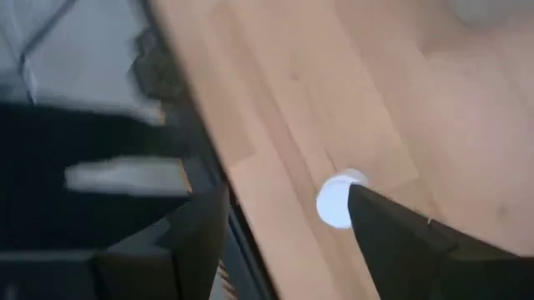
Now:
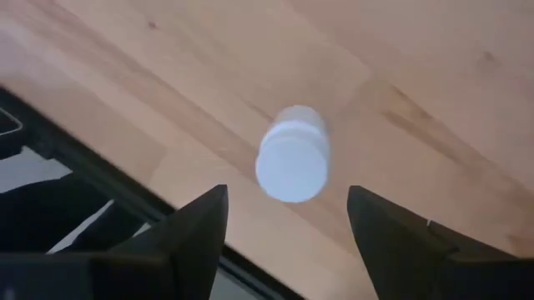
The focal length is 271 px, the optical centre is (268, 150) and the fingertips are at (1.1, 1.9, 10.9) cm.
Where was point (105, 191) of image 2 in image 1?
[195, 152]
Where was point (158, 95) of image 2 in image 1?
[273, 118]
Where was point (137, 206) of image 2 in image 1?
[211, 175]
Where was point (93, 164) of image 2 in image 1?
[200, 133]
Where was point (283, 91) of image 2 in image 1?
[353, 157]
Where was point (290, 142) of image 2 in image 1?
[343, 190]
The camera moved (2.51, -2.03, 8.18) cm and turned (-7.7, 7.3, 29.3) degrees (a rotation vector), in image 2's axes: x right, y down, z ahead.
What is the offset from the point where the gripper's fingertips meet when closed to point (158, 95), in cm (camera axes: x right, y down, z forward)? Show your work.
Same point in image 1: (273, 118)
Lens distortion: small
Corrected for the turn = (273, 118) rotated by (7.7, -7.3, -29.3) degrees = (213, 92)
Disparity in x = 213 - 158 = 55 px
Pixels from centre = 213 - 268 = -55 px
Depth = (focal length * move right - pixels from centre * move ahead) / disparity = (271 * 2.51 - (-55) * 8.18) / 55 = (680.21 - (-449.9)) / 55 = 1130.11 / 55 = 20.5 cm
Right of the camera = (x - centre x) * depth / focal length = (158 - 268) * 20.5 / 271 = -8.3 cm
Down from the camera = (y - centre y) * depth / focal length = (95 - 150) * 20.5 / 271 = -4.2 cm
From the fingertips = (right, down, depth) - fingertips = (-8.3, -4.2, 20.5) - (1.1, 1.9, 10.9) = (-9.4, -6.1, 9.6) cm
If I closed now, would that point be between the fingertips? no
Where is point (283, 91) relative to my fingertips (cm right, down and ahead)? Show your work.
Same point in image 1: (353, 157)
Lens distortion: small, but the shift is too small to rely on once the turn is undone
Depth by eye: about 19.2 cm
Right of the camera = (x - centre x) * depth / focal length = (283 - 268) * 19.2 / 271 = 1.1 cm
Down from the camera = (y - centre y) * depth / focal length = (91 - 150) * 19.2 / 271 = -4.2 cm
From the fingertips = (right, down, depth) - fingertips = (1.1, -4.2, 19.2) - (1.1, 1.9, 10.9) = (0.0, -6.1, 8.3) cm
If I closed now, would that point be between the fingertips? no
